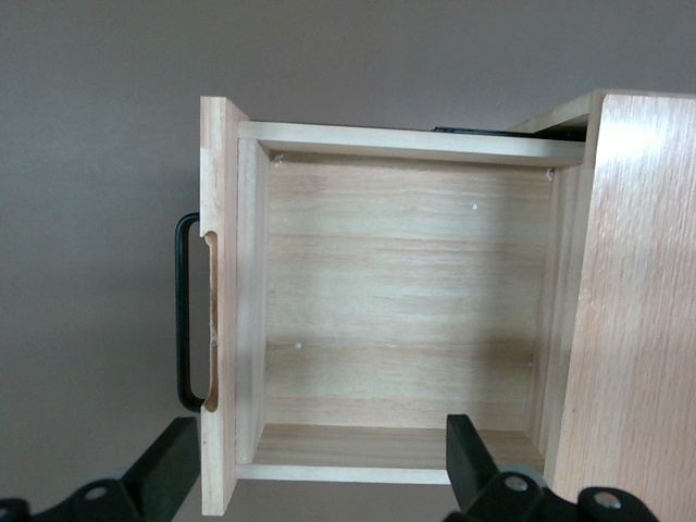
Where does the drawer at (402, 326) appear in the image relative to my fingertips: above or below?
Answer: Above
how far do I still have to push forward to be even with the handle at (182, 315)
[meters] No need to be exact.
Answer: 0.18 meters
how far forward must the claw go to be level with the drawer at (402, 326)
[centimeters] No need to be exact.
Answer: 24 centimeters
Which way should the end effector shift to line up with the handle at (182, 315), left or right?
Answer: Left
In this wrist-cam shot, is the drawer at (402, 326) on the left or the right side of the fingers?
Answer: Right
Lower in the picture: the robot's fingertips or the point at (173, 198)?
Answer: The robot's fingertips
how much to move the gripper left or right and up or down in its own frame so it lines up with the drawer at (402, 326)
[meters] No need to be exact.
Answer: Right: 0.06 meters; down: 0.04 meters
